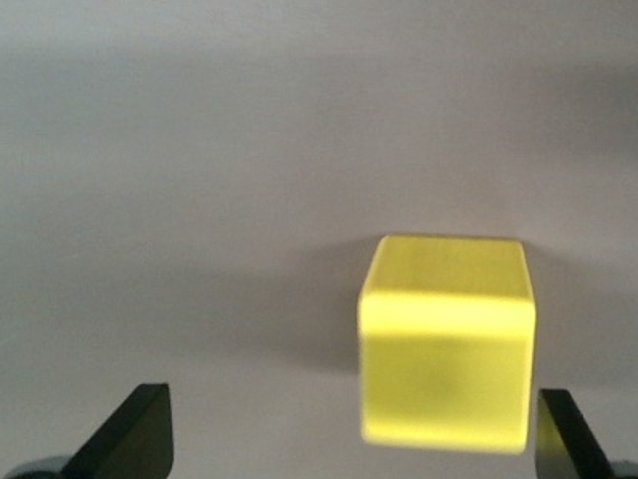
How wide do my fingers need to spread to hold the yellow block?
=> 5.0 centimetres
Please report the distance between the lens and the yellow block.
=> 18.0 centimetres
